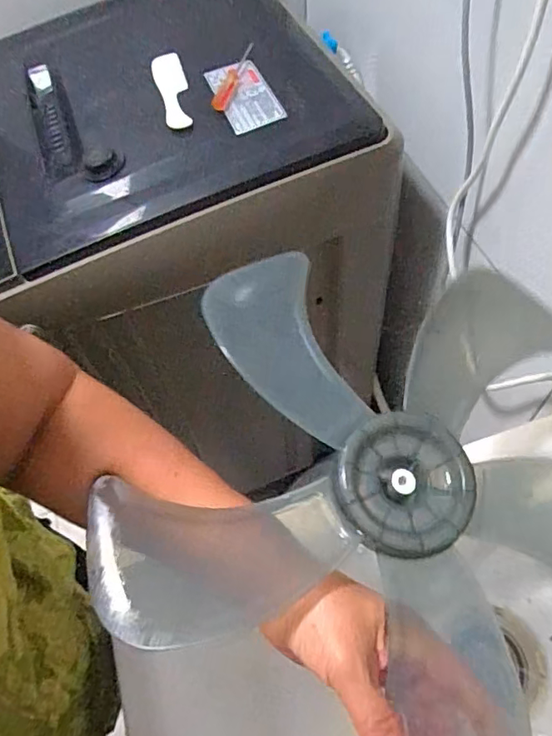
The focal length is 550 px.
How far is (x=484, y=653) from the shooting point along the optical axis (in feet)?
1.04

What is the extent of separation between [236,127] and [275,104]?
0.05 metres

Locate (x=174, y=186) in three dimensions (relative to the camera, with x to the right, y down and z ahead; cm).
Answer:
(-11.0, -19.8, 58.0)

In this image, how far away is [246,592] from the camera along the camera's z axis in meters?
0.35

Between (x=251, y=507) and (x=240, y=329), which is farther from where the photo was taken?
(x=240, y=329)

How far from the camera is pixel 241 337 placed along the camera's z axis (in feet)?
1.26

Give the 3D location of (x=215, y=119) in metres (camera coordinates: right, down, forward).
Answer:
(-0.069, -0.282, 0.600)

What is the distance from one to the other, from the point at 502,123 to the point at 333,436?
0.38 metres

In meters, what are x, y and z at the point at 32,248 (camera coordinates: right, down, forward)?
(-0.278, -0.137, 0.614)

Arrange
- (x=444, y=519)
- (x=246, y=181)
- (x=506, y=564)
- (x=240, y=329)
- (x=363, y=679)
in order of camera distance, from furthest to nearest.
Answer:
(x=506, y=564) > (x=246, y=181) > (x=240, y=329) > (x=444, y=519) > (x=363, y=679)

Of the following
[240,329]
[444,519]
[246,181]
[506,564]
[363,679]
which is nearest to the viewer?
[363,679]

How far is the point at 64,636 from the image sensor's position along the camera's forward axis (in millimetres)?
418

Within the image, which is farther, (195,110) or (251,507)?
(195,110)

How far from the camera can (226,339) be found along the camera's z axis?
381 mm

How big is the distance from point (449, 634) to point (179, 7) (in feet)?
2.68

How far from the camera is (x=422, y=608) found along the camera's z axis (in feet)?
1.10

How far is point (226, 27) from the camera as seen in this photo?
70.9cm

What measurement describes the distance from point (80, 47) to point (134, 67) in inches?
4.62

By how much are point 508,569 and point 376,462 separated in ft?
1.40

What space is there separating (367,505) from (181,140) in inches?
17.96

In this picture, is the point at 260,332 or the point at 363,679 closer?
the point at 363,679

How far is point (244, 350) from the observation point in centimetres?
37.9

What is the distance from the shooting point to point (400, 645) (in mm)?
330
